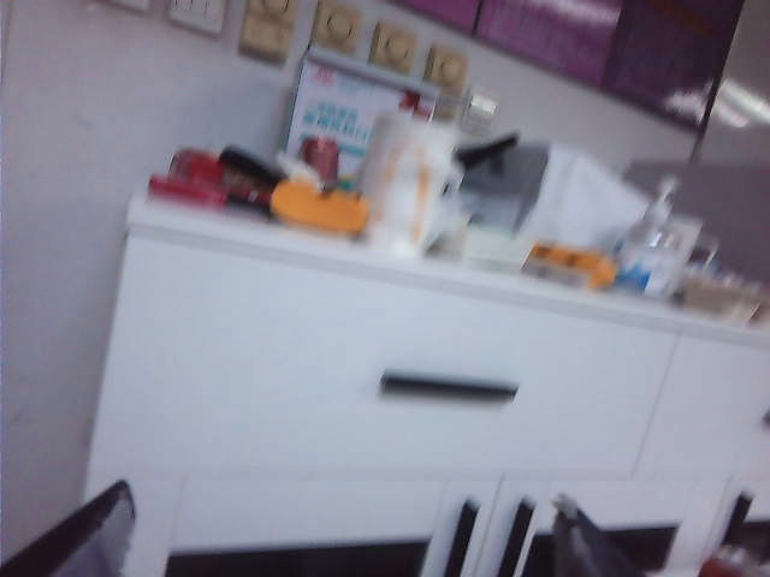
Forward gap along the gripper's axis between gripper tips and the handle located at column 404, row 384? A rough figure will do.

0.33 m

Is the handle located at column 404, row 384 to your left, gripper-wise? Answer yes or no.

no

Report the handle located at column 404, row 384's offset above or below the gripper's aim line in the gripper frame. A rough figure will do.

down by 0.24 m

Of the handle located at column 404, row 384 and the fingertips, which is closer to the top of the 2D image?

the handle located at column 404, row 384

